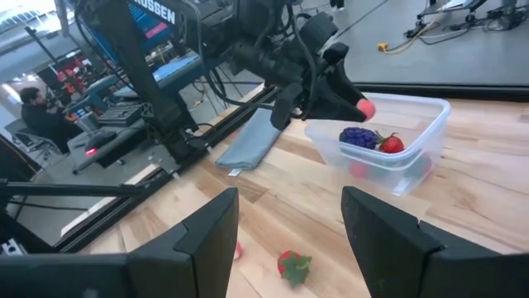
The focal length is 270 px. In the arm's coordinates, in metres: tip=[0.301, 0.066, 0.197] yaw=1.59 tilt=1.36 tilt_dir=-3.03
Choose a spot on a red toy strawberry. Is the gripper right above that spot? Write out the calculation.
Red toy strawberry: at (293, 263)
Spot straight below the gripper: below the picture
Offset right in the picture ≈ -0.061 m
Offset up in the picture ≈ 0.109 m
Picture right, in the arm's axes = (cos(yaw), sin(yaw)) = (cos(1.59), sin(1.59)) = (-0.019, 1.000)
Picture up, in the arm's axes = (-sin(yaw), cos(yaw)) = (-1.000, -0.019)
Move = offset right × picture right + offset up × picture up = -0.061 × (-0.019, 1.000) + 0.109 × (-1.000, -0.019) = (-0.108, -0.063) m
New position = tip + move = (0.301, 0.066) + (-0.108, -0.063) = (0.193, 0.003) m
Distance to move = √((-0.108)² + (-0.063)²) = 0.125 m
Lined up (within 0.02 m)? 0.125 ≥ 0.02, so no
